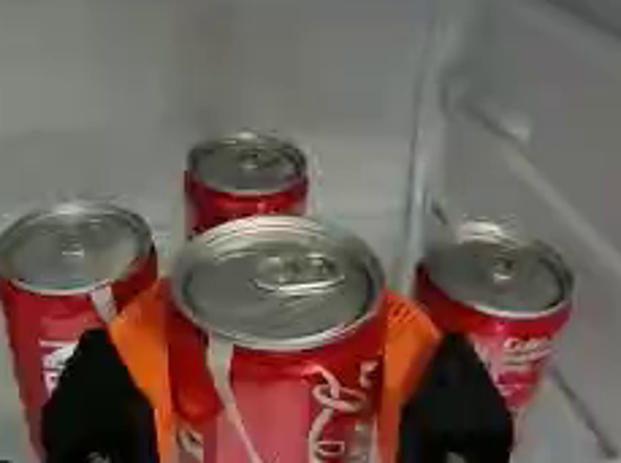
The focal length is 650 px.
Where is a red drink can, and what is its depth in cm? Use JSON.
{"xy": [242, 171], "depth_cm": 29.0}
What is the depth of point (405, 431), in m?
0.136
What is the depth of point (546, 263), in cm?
24.2
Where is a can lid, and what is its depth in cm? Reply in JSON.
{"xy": [261, 280], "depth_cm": 16.2}
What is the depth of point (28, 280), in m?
0.220
